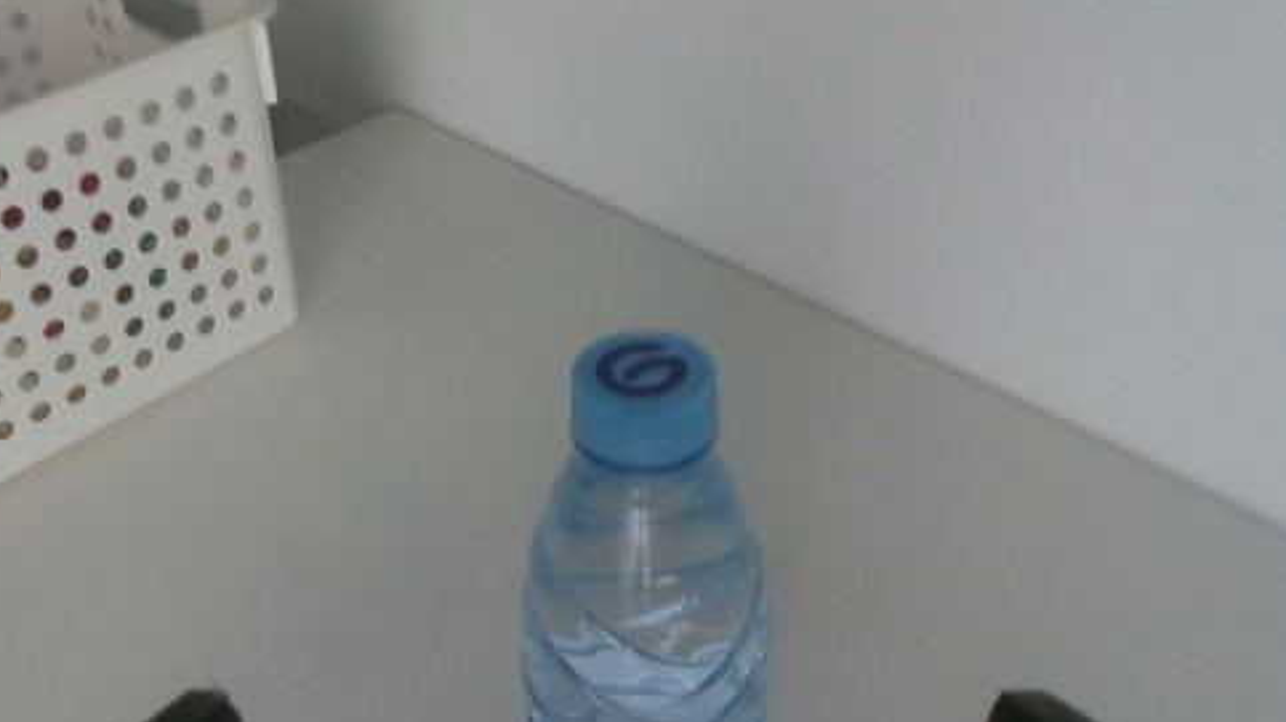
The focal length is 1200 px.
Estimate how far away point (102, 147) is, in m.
0.438
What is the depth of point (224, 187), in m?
0.489
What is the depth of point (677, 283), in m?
0.578
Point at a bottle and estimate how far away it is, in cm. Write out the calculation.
Position in the image: (645, 587)
Opposite edges: (523, 612), (768, 612)
Size in the image = 768 - 523 = 245 px
Physical size ≈ 5.9 cm
Distance from the camera = focal length × physical size / size in the image = 1200 × 5.9 / 245 = 28.9 cm
